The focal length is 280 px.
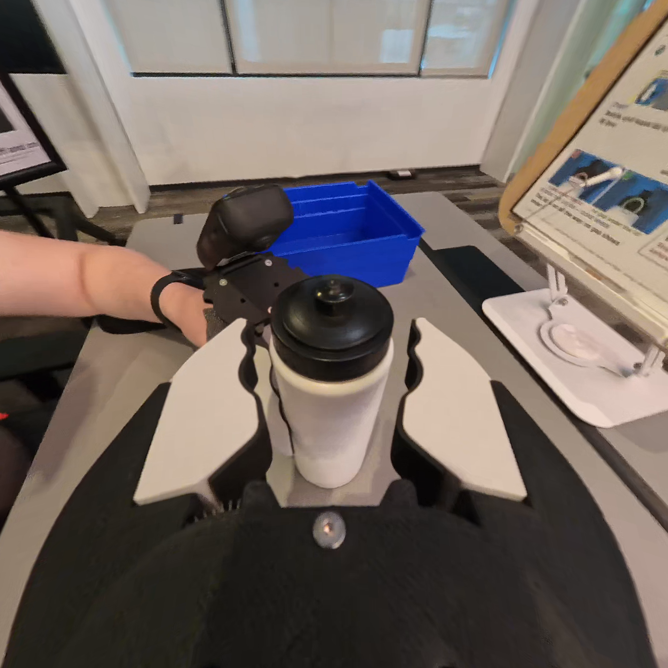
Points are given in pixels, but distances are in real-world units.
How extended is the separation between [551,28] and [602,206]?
3311 mm

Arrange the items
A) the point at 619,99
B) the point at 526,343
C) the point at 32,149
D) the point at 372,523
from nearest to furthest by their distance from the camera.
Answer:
1. the point at 372,523
2. the point at 619,99
3. the point at 526,343
4. the point at 32,149

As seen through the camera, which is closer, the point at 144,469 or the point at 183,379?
the point at 144,469

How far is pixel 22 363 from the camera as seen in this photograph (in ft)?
1.60

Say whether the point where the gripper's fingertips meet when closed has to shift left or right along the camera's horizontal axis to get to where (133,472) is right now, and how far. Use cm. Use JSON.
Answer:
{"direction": "left", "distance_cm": 4.4}

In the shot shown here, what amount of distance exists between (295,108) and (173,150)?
1066 mm

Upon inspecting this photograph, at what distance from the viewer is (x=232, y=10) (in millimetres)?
1913

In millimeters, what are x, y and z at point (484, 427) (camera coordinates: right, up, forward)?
(40, -25, 74)

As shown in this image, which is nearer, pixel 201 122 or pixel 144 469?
pixel 144 469

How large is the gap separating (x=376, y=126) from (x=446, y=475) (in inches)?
125.96

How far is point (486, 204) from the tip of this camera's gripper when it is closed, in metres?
2.96

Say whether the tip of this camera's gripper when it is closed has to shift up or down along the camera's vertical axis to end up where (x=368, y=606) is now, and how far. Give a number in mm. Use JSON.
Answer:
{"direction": "down", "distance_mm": 47}

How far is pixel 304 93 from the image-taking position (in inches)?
89.98

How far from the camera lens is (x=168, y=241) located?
576 mm

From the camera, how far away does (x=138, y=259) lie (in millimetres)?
355

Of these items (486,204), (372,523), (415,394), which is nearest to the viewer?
(372,523)

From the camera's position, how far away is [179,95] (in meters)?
2.09

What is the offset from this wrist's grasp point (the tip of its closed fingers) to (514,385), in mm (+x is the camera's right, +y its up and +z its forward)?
(233, -72, 214)

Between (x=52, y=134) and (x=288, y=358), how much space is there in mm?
2922

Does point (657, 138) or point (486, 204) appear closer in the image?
point (657, 138)

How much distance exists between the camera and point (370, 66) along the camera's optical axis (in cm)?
232.5

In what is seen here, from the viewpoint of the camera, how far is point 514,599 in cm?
4.2

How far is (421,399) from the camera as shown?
0.272 feet

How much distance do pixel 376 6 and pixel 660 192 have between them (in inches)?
116.79

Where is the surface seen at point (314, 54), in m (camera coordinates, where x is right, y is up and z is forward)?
(-0.153, 2.178, 2.184)

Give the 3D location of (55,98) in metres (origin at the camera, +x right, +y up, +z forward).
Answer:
(-1.779, 1.507, 1.792)

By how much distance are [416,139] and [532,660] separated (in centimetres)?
342.7
